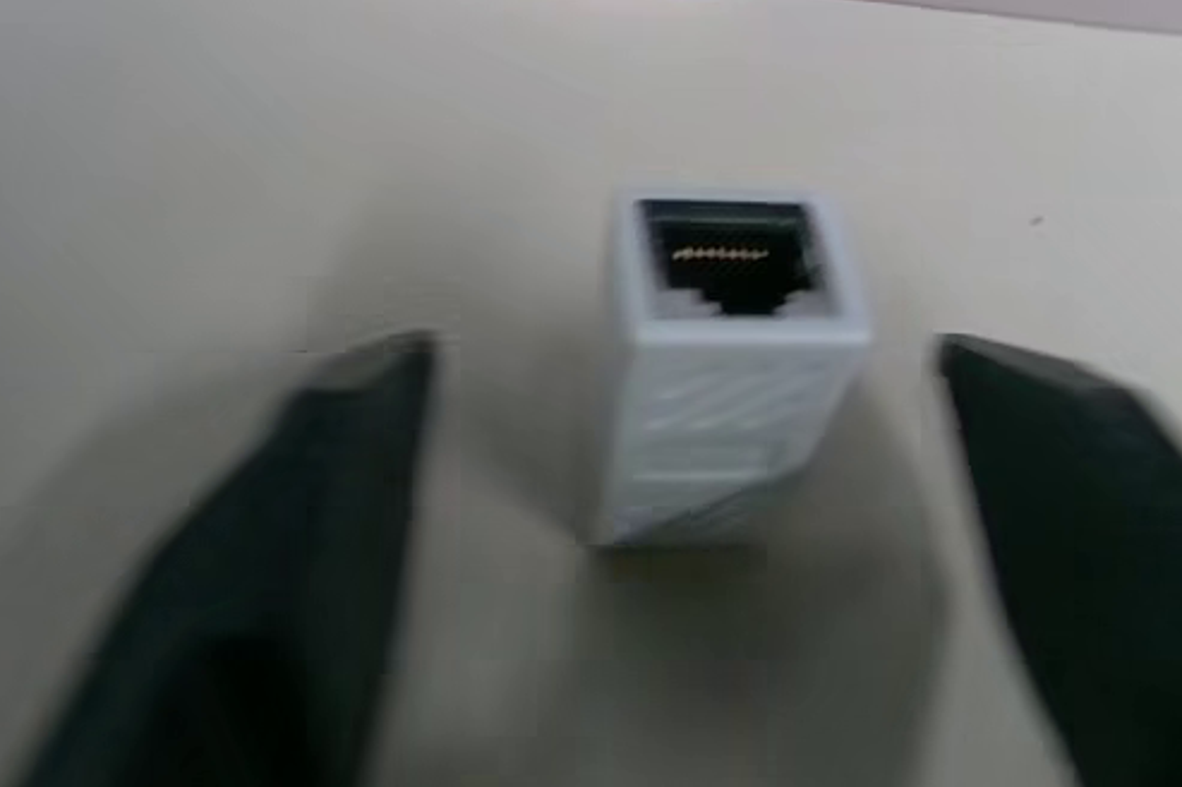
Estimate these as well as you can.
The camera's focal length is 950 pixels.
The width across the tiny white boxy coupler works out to 2.1cm.
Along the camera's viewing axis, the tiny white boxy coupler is 8.4cm out.
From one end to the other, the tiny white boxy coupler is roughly 3.6cm.
